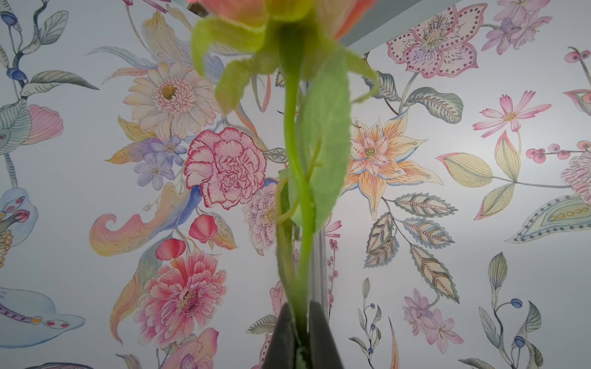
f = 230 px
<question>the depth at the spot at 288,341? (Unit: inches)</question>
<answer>~2.8 in</answer>
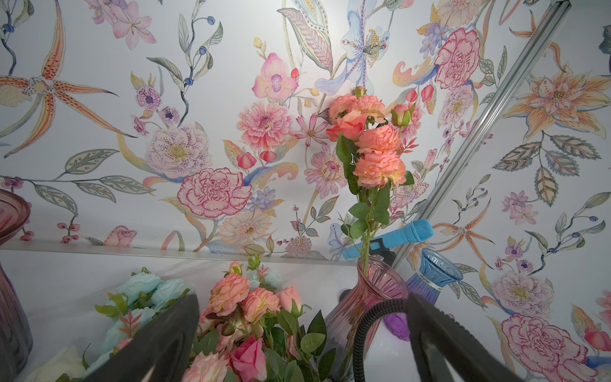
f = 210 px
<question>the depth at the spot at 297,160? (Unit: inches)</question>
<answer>~21.7 in</answer>
